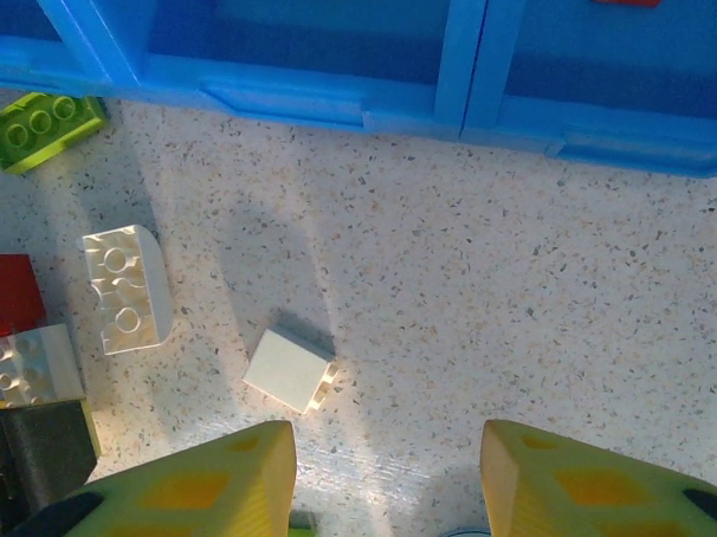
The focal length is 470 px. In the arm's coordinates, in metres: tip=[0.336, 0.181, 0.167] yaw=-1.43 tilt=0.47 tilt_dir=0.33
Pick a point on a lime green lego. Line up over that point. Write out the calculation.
Lime green lego: pixel (43, 124)
Spot straight below the gripper: (412, 337)
Error right in the image: about -0.203 m
Error up in the image: about 0.118 m
Image right, in the arm's axes = (cos(yaw), sin(yaw)) = (cos(-1.43), sin(-1.43)) = (0.140, -0.990)
Image up, in the arm's axes = (-sin(yaw), cos(yaw)) = (0.990, 0.140)
Move = error right * image right + error up * image up = -0.203 * (0.140, -0.990) + 0.118 * (0.990, 0.140) = (0.088, 0.217) m
Goal = tip + move = (0.336, 0.181) + (0.088, 0.217) = (0.424, 0.398) m
Length of the move = sqrt(0.088^2 + 0.217^2) = 0.234 m
Lined up already (within 0.02 m)? 0.234 >= 0.02, so no
